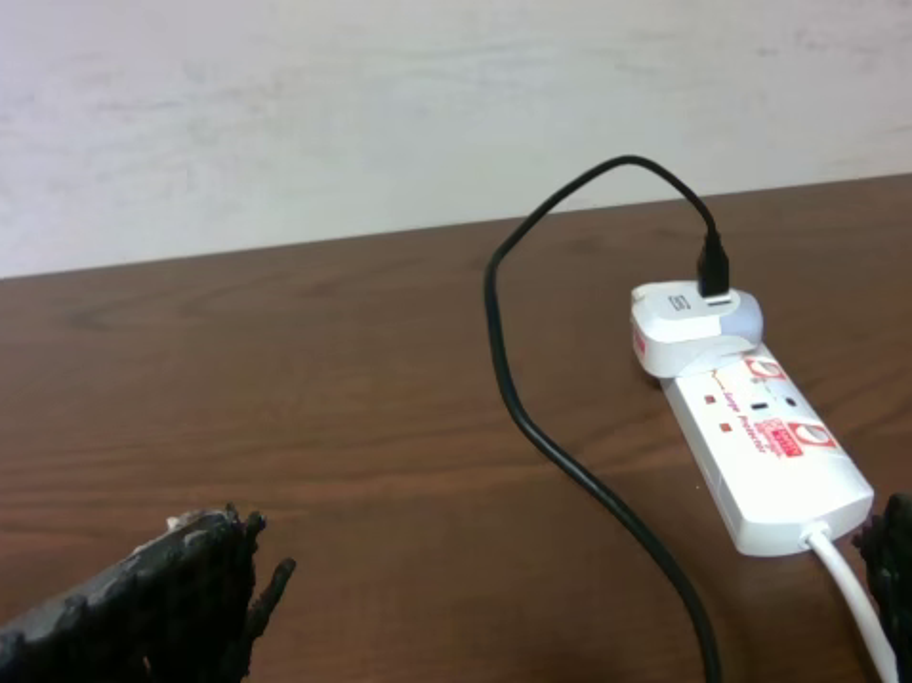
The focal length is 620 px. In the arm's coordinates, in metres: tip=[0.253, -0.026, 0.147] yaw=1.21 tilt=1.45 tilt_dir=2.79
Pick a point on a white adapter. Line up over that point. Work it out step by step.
White adapter: at (695, 332)
Where the gripper would land: below the image
Gap right in the image ≈ 0.069 m
Gap up in the image ≈ 0.219 m
Image right, in the arm's axes = (cos(yaw), sin(yaw)) = (cos(1.21), sin(1.21)) = (0.353, 0.936)
Image up, in the arm's axes = (-sin(yaw), cos(yaw)) = (-0.936, 0.353)
Move = gap right × image right + gap up × image up = 0.069 × (0.353, 0.936) + 0.219 × (-0.936, 0.353) = (-0.181, 0.142) m
Goal = tip + move = (0.253, -0.026) + (-0.181, 0.142) = (0.072, 0.116) m
Length of the move = √((-0.181)² + 0.142²) = 0.230 m
Lined up before the move (within 0.02 m)? 0.230 ≥ 0.02, so no
